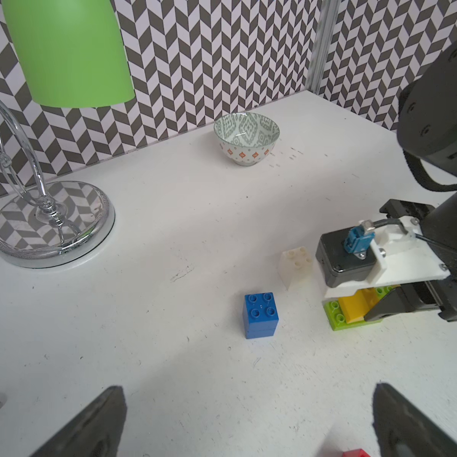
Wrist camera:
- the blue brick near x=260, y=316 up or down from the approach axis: Down.
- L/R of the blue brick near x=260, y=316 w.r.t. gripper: Right.
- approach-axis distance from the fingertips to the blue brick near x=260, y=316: 0.138 metres.
